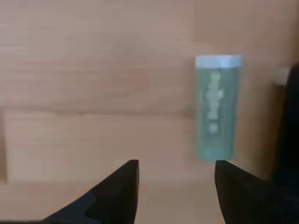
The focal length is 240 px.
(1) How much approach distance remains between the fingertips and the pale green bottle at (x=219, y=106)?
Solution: about 4.5 centimeters
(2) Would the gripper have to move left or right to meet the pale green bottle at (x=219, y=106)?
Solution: right
